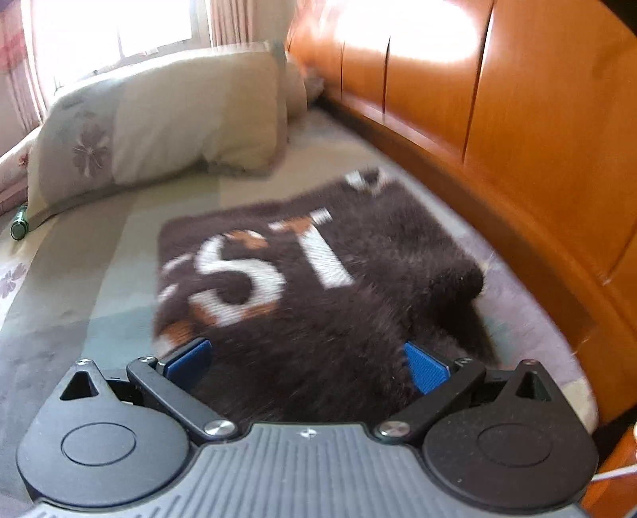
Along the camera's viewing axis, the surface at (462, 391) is 7.2 cm out.
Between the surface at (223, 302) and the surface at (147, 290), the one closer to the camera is the surface at (223, 302).
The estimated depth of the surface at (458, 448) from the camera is 4.9 cm.
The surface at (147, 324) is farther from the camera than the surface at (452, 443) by 21.3 cm.
